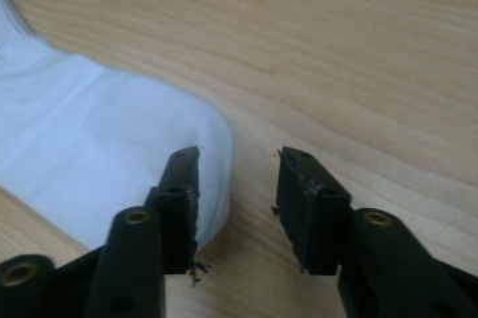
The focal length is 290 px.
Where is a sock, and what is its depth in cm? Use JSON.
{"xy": [67, 127], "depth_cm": 15.7}
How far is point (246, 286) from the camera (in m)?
0.121
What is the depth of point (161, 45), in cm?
17.5
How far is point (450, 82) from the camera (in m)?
0.145
